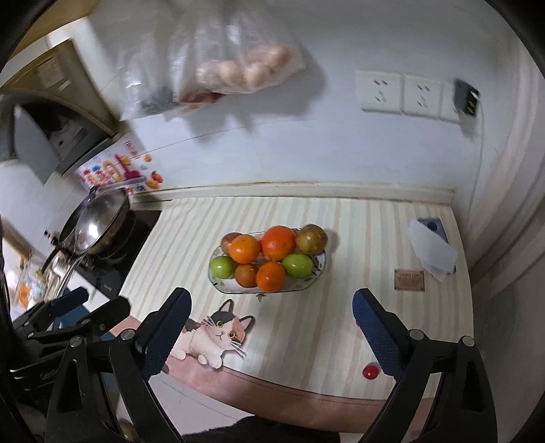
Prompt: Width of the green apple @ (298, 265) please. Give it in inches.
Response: Roughly 2.5 inches.

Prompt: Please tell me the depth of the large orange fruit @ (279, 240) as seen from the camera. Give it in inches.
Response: Somewhere near 16.9 inches.

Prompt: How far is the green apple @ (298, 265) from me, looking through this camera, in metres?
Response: Maybe 0.406 metres.

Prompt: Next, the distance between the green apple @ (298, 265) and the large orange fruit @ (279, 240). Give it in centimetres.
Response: approx 6.4 centimetres

